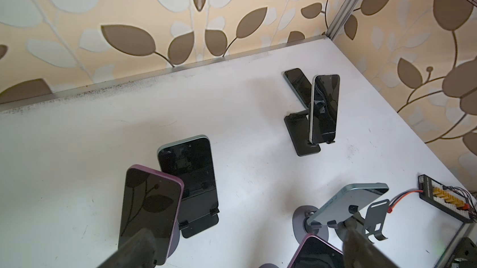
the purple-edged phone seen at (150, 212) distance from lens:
24.9 cm
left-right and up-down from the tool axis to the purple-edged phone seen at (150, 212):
13.0 cm to the left; 11.4 cm down
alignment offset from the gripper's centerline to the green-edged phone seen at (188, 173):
9.0 cm to the left; 9.2 cm down
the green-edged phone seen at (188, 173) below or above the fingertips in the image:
above
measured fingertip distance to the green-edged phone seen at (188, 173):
20.5 cm
